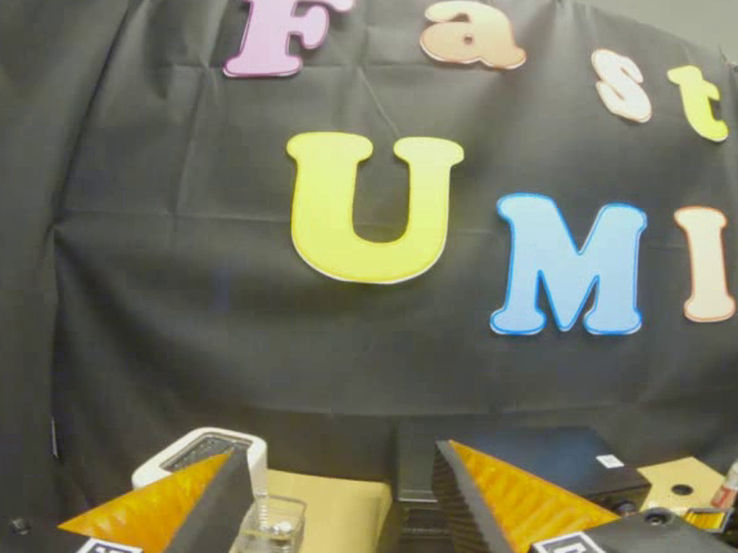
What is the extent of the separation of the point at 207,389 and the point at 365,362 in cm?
31.7

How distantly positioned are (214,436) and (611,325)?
2.673 ft

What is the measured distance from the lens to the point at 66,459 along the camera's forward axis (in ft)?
2.235

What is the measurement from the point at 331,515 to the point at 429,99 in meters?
0.939

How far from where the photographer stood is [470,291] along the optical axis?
0.778 m

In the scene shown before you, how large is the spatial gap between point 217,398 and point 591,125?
1054mm

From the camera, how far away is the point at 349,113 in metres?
0.787

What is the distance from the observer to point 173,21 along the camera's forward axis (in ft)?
2.457

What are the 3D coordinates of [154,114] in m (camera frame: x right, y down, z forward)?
(-0.458, -0.400, 0.739)

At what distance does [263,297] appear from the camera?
749 mm

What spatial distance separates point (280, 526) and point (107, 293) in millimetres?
593

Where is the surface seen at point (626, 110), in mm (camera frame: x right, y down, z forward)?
(657, -458, 802)

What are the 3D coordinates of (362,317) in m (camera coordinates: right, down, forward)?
(-0.011, 0.087, 0.763)

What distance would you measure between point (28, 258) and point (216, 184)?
1.375 feet

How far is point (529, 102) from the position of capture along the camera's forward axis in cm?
79.2

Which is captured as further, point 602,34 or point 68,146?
point 602,34

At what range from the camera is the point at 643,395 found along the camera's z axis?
0.765 meters

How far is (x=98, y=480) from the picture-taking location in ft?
2.270

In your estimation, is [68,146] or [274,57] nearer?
[68,146]

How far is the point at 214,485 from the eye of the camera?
11.1cm
